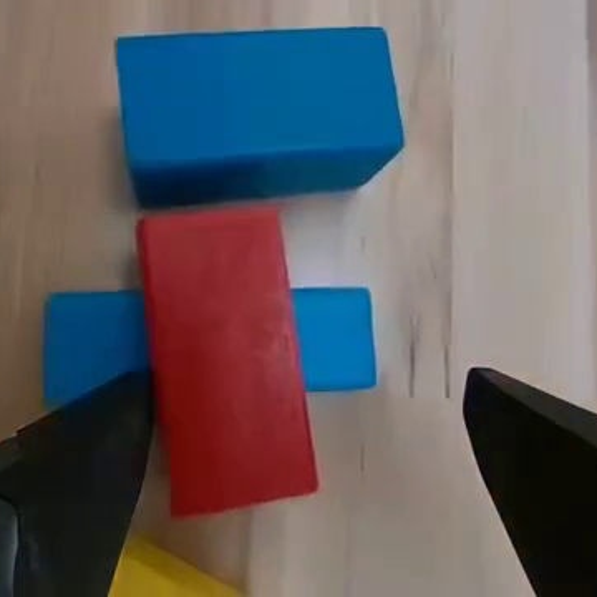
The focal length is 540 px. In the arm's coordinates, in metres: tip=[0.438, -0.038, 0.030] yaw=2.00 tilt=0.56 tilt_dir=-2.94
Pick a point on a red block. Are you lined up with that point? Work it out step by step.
Red block: at (223, 359)
Where the gripper would land: (309, 393)
Gap right in the picture ≈ -0.018 m
Gap up in the picture ≈ 0.007 m
Picture right, in the arm's axes = (cos(yaw), sin(yaw)) = (cos(2.00), sin(2.00)) = (-0.416, 0.909)
Picture up, in the arm's axes = (-sin(yaw), cos(yaw)) = (-0.909, -0.416)
Move = gap right * picture right + gap up * picture up = -0.018 * (-0.416, 0.909) + 0.007 * (-0.909, -0.416) = (0.001, -0.019) m
Target = tip + move = (0.438, -0.038) + (0.001, -0.019) = (0.439, -0.057) m
Length of the move = sqrt(0.001^2 + (-0.019)^2) = 0.019 m
Lined up (within 0.02 m)? 0.019 < 0.02, so yes
